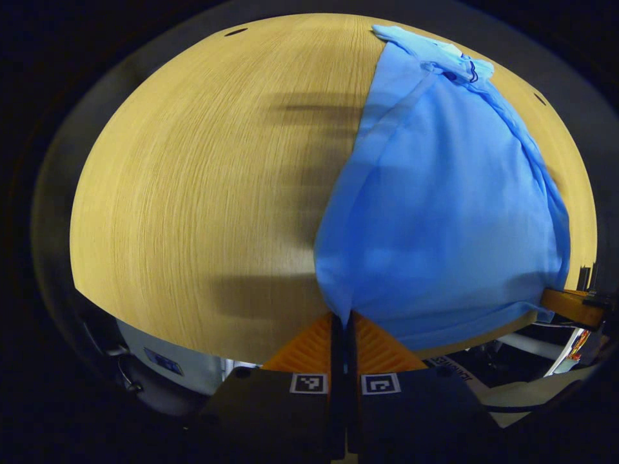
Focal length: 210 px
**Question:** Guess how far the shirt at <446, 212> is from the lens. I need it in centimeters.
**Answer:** The depth is 14.4 centimeters.

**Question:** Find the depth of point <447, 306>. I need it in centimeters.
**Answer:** 13.9 centimeters, roughly.

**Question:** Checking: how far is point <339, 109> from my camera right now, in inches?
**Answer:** 6.3 inches.

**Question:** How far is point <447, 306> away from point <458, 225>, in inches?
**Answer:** That's roughly 3.2 inches.

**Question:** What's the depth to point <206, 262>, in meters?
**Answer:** 0.158 meters or so.

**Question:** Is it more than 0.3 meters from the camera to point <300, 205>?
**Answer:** No.

